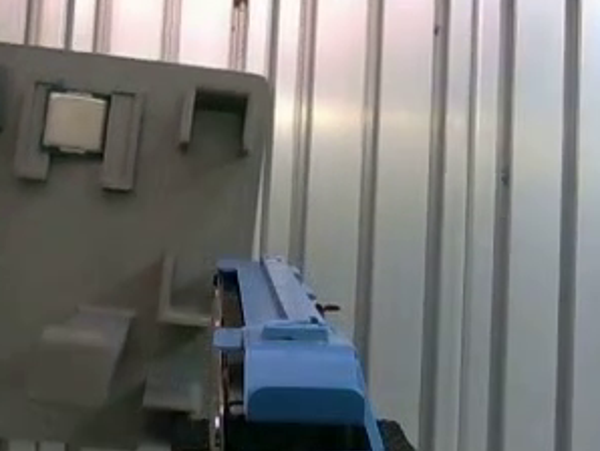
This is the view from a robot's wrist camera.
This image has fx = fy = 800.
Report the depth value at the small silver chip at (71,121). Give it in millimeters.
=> 430 millimeters or so.
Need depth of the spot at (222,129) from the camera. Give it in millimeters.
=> Looks like 450 millimeters.
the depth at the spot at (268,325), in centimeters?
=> Looks like 15 centimeters.
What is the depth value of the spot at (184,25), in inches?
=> Its depth is about 18 inches.
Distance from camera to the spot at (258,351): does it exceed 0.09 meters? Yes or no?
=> yes
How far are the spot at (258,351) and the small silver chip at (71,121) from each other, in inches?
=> That's roughly 13 inches.
